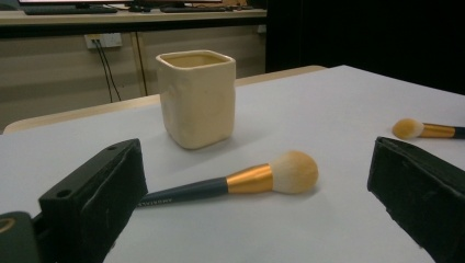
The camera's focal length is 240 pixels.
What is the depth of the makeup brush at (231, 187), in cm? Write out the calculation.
Actual size: about 14.9 cm
Edge pixels: (172, 202), (316, 166)
Size in pixels = sqrt((316 - 172)^2 + (202 - 166)^2) = 148 px
Distance from the camera = focal length * actual size / size in pixels = 240 * 14.9 / 148 = 24.2 cm
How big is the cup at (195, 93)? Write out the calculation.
Actual size: about 13.6 cm
Edge pixels: (195, 50), (195, 148)
Size in pixels = 148 - 50 = 98 px
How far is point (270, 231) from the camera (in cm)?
20.9
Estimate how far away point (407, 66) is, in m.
0.98
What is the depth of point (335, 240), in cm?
20.2
